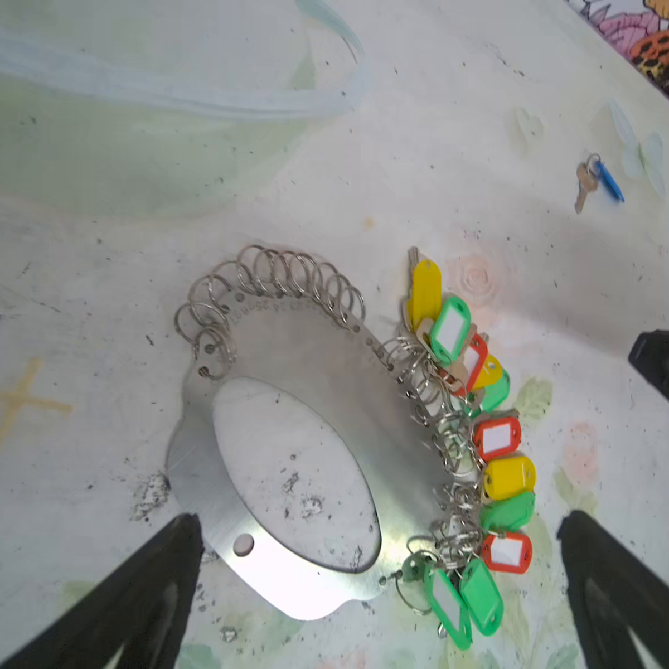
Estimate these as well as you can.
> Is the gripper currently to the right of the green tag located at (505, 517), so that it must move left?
No
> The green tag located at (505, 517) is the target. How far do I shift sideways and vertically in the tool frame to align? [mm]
right: 80; down: 122
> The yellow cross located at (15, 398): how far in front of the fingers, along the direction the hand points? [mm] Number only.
54
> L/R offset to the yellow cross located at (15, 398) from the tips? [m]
left: 0.136
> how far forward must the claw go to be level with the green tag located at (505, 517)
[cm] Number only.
9.8
